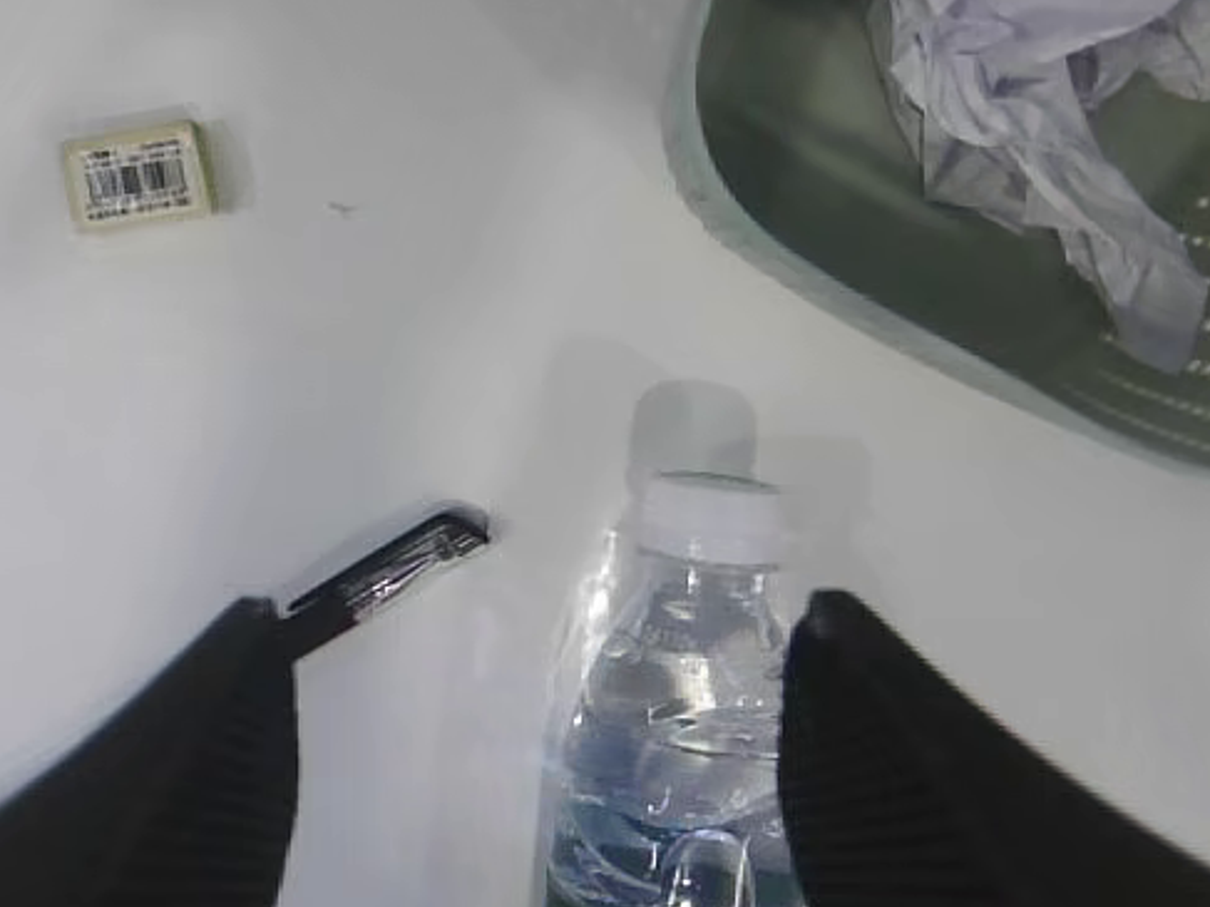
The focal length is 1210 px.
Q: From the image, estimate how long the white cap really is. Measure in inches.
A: 1.3 inches
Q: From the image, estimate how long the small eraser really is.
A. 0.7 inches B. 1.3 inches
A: B. 1.3 inches
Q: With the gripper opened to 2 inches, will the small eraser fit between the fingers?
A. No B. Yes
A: B. Yes
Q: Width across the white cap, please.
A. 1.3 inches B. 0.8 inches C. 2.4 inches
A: B. 0.8 inches
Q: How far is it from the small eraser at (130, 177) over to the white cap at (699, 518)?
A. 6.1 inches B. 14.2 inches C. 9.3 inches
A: A. 6.1 inches
